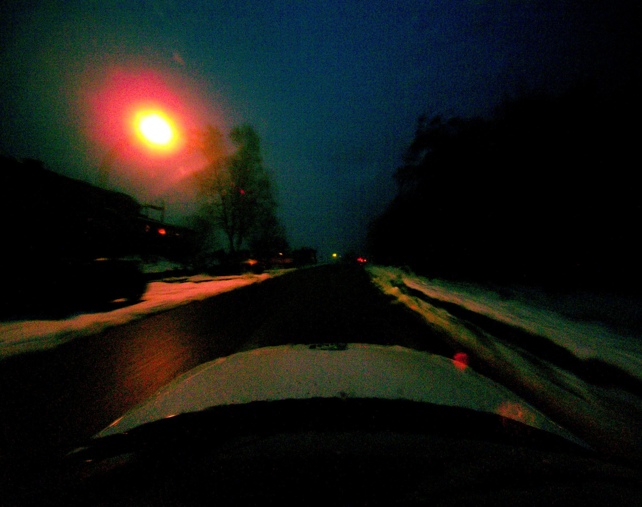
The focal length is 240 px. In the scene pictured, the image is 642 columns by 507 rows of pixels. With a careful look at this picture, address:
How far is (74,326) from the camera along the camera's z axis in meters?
5.00

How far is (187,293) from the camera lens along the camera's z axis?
9145mm

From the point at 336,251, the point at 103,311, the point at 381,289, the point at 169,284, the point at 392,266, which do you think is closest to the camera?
the point at 103,311

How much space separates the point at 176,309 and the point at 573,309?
1149 centimetres

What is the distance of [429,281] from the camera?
12.0m

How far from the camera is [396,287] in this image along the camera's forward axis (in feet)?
30.5

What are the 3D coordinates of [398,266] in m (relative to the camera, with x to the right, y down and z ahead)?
(6.54, 1.27, 21.54)

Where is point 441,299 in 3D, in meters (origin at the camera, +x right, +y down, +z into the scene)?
(3.50, 1.42, 7.27)

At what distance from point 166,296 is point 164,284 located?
616cm

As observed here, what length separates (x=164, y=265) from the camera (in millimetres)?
18796

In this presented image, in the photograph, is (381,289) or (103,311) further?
(381,289)

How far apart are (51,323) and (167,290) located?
17.8 feet

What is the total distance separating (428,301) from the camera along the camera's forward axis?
6.50 metres

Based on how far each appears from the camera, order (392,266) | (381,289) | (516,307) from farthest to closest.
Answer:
(392,266) > (381,289) > (516,307)

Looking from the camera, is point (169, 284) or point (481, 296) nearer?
point (481, 296)

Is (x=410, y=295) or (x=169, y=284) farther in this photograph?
(x=169, y=284)

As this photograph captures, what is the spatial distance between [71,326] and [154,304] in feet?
7.17

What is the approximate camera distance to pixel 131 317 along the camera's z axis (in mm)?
5857

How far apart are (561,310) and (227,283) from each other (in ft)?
42.0

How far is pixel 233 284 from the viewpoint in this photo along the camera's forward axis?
1210 centimetres

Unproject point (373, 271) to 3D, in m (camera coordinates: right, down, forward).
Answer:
(3.74, 1.53, 18.70)

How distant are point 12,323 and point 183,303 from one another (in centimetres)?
342

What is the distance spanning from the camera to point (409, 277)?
41.9ft
